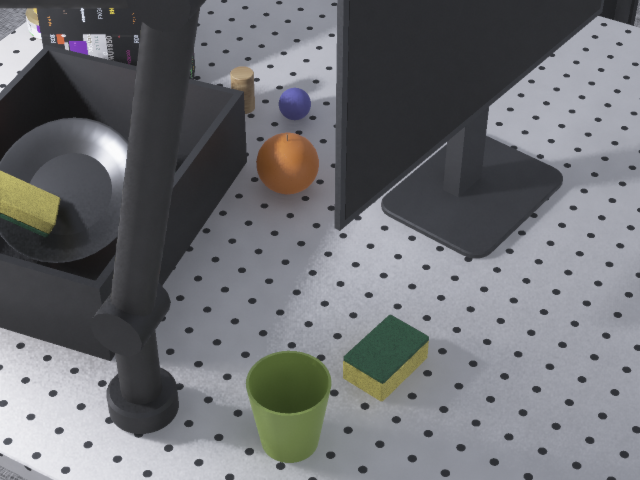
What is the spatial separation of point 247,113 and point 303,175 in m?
0.22

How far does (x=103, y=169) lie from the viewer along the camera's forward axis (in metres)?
1.65

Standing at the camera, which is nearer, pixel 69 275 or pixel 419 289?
pixel 69 275

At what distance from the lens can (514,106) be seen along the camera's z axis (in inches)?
74.55

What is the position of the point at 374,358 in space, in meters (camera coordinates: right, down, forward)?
(0.062, 0.135, 1.476)

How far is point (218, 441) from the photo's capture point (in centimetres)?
143.5

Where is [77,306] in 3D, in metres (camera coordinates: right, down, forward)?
(-0.277, 0.076, 1.478)

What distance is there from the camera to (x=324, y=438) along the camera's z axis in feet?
4.72

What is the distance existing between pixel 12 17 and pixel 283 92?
2.07 meters

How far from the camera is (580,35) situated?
2031 mm

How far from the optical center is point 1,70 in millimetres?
1958

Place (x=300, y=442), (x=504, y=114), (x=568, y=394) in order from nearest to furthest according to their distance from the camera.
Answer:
1. (x=300, y=442)
2. (x=568, y=394)
3. (x=504, y=114)

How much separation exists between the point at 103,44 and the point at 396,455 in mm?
791

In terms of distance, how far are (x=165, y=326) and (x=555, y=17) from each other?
649mm

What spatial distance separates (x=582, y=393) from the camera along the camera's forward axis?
1.49 meters

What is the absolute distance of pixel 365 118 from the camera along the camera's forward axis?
141.1cm

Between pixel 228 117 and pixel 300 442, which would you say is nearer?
pixel 300 442
